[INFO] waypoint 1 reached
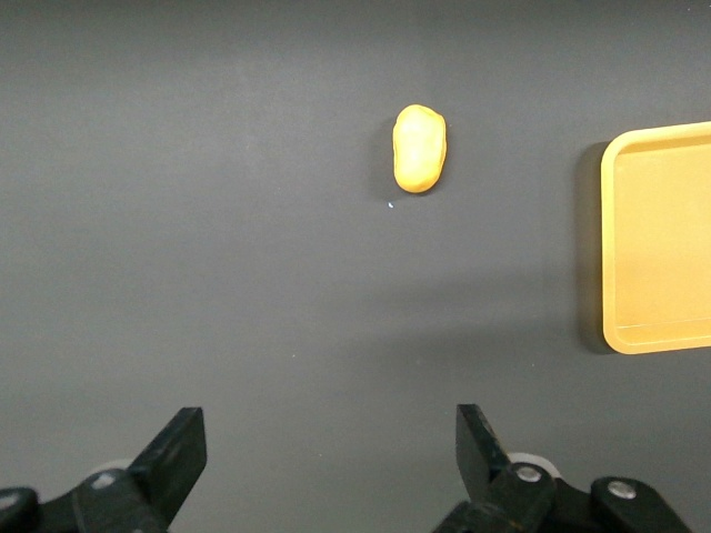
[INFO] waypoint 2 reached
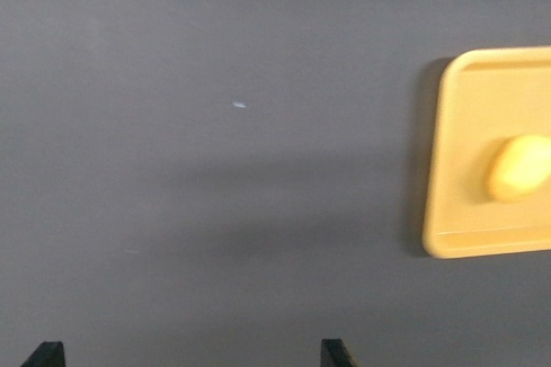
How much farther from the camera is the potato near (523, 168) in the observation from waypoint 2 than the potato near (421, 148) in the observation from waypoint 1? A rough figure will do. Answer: 8 cm
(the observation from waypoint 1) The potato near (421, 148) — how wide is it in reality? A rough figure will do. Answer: 6 cm
